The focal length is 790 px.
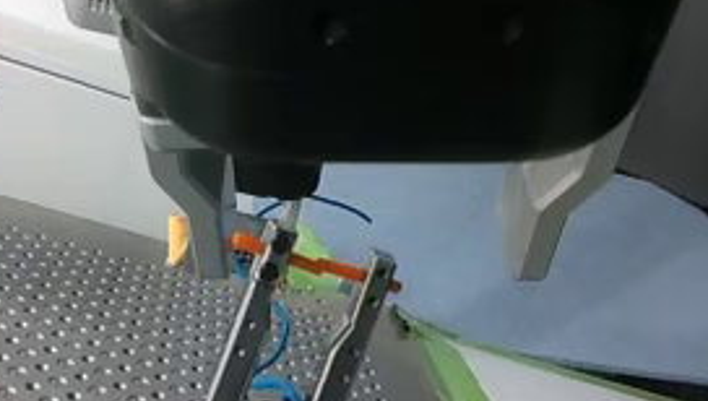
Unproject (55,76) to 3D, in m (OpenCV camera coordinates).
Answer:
(-0.391, -0.162, 1.026)

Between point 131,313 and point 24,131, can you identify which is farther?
point 24,131

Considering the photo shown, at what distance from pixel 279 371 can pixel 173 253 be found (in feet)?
0.416

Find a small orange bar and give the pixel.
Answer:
[326,266]

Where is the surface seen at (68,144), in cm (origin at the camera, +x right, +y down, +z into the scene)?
(-38.6, -7.6, 105.6)

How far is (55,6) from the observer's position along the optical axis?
3.483ft

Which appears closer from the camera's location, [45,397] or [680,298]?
[45,397]

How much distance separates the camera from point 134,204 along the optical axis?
43.43 inches

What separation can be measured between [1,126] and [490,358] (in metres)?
0.721

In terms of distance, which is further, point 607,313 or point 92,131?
point 92,131

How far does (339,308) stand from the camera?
0.631 meters

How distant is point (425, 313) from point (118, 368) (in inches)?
14.19

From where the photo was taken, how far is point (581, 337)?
0.771 metres

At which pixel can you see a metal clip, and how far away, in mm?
[243,345], 176 mm

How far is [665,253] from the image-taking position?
98.7 cm

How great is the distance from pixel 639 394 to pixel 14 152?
813mm

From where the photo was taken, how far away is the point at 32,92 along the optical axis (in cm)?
102.5

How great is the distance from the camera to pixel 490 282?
0.810 meters

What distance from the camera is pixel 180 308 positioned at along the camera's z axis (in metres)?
0.524
